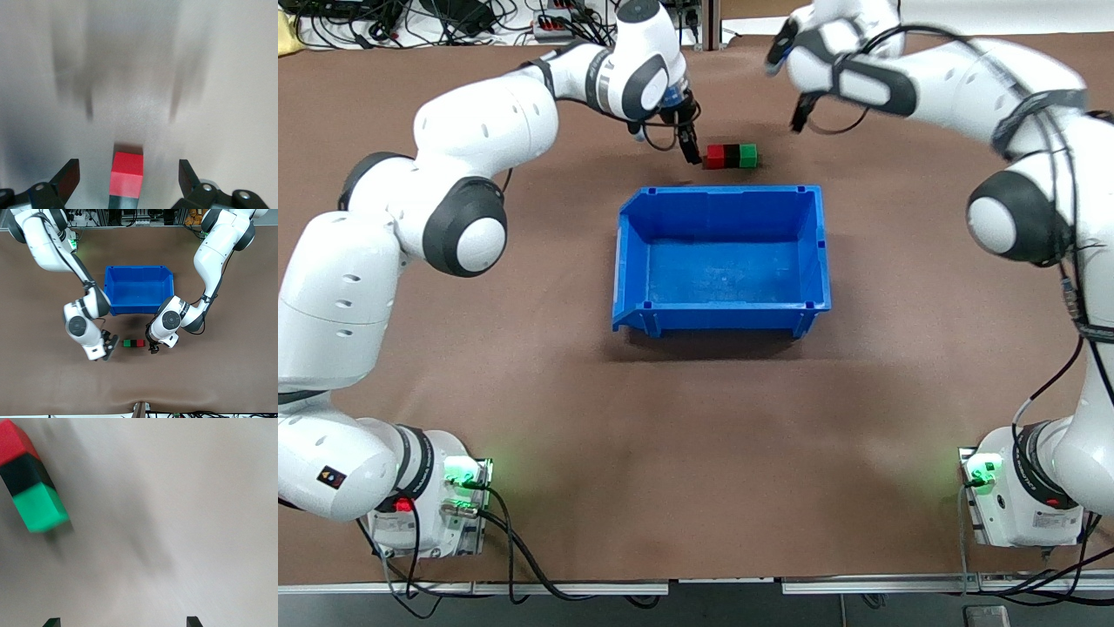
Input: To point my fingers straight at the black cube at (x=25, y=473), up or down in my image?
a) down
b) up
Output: b
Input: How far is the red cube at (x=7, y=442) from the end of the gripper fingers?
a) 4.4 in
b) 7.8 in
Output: b
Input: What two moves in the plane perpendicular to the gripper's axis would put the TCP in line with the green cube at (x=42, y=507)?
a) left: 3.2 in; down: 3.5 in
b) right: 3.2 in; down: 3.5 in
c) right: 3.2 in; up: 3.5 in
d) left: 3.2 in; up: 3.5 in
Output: d
